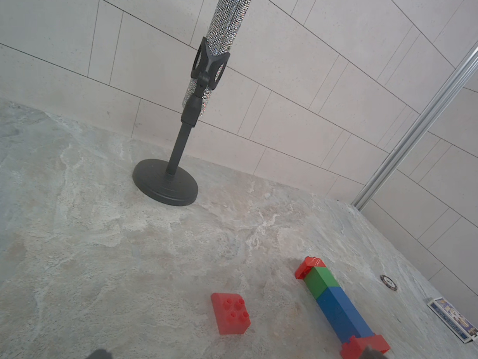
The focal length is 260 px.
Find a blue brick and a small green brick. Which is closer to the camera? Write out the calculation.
Blue brick: at (347, 323), depth: about 35.9 cm
Small green brick: at (319, 279), depth: about 40.9 cm
Comparison: 35.9 < 40.9
Answer: blue brick
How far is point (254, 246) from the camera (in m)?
0.443
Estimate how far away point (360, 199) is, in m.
0.902
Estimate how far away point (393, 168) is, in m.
0.840
